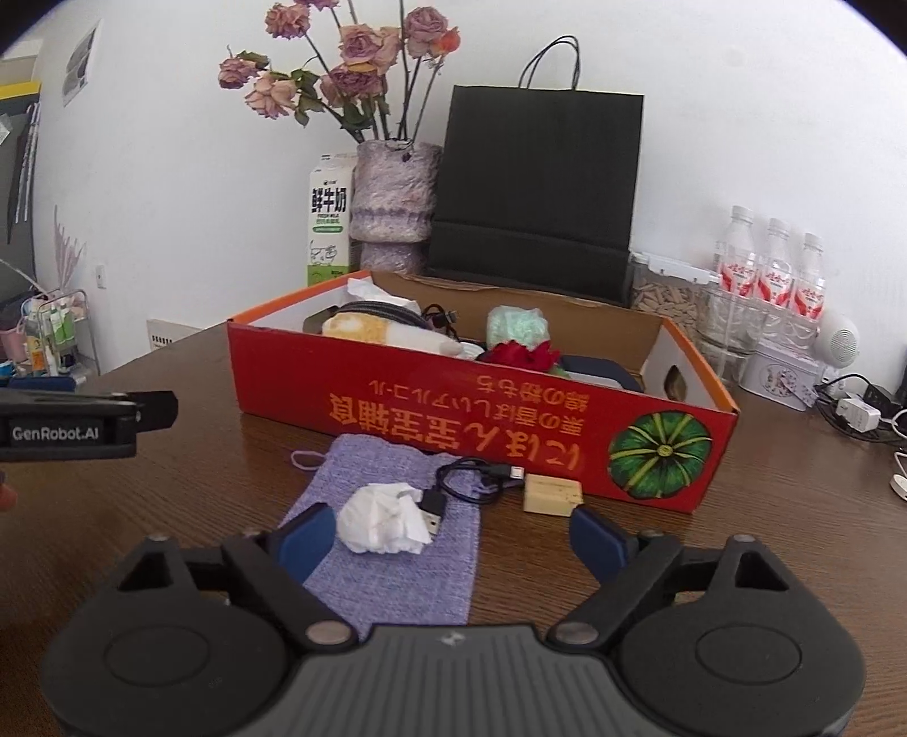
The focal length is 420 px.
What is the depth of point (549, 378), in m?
0.21
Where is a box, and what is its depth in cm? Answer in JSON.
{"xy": [656, 446], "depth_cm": 21.2}
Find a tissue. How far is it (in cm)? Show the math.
Position in the image: (382, 518)
Endpoints: (384, 483), (384, 553)
Span in the image = 553 − 483 = 70 px
True span ≈ 3.2 cm
Depth = focal length × true span ÷ span in the image = 420 × 3.2 ÷ 70 = 19.2 cm
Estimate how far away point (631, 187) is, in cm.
40.6
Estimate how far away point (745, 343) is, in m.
0.38
